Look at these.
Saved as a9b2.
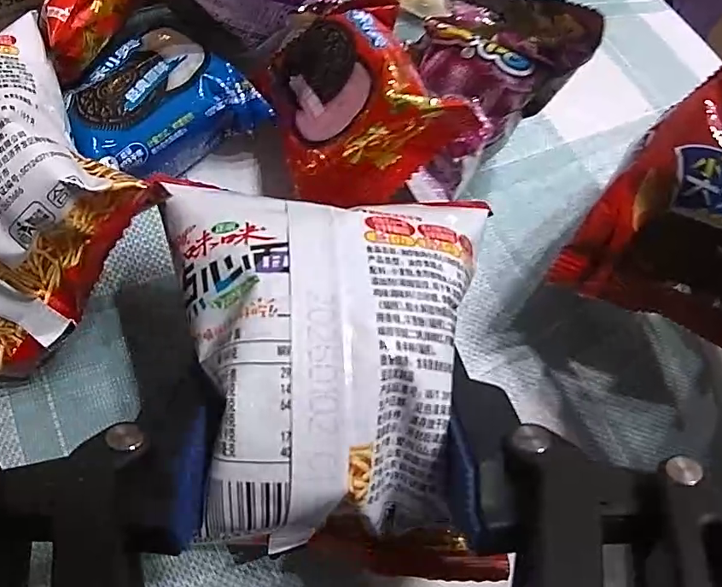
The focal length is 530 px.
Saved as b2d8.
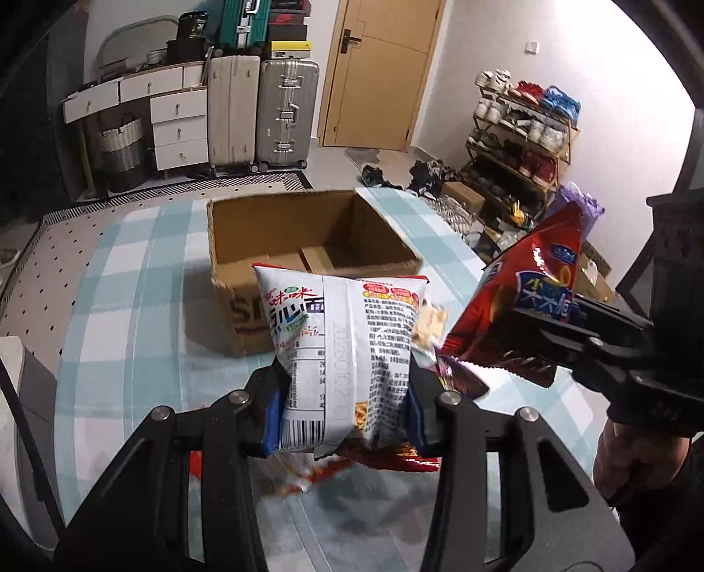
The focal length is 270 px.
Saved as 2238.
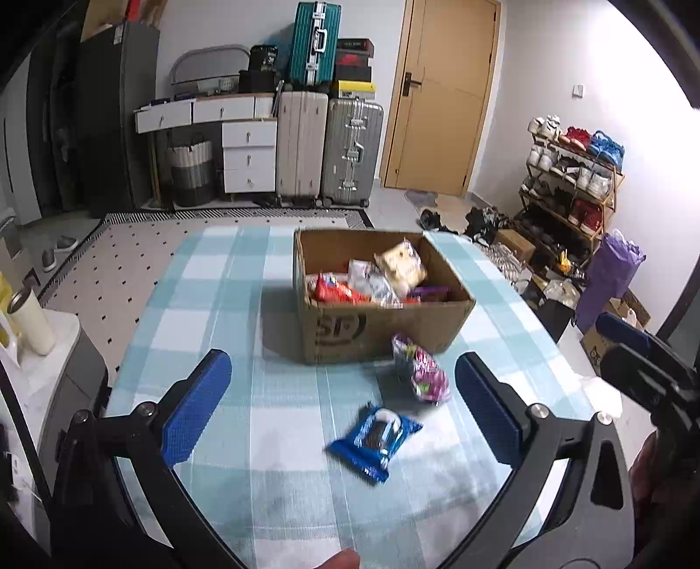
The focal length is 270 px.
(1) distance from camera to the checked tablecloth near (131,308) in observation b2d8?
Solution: Maybe 13.7 in.
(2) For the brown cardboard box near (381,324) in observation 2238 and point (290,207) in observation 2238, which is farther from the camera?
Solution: Point (290,207) in observation 2238 is further.
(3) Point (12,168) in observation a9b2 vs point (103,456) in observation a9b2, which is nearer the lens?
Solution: Point (103,456) in observation a9b2 is nearer the lens.
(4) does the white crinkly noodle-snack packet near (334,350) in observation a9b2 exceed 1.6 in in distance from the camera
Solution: Yep
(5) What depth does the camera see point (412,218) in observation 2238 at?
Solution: 89.9 in or so.
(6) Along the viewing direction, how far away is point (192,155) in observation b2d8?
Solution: Depth: 65.4 in.
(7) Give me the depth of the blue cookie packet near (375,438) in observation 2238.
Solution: Approximately 10.8 in.
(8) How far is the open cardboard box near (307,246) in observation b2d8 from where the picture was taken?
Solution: 19.0 in from the camera.
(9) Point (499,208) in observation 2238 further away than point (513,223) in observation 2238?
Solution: Yep
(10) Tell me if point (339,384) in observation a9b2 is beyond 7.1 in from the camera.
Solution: Nope
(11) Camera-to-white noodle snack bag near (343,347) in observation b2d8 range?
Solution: The white noodle snack bag near (343,347) in observation b2d8 sits about 3.5 in away.
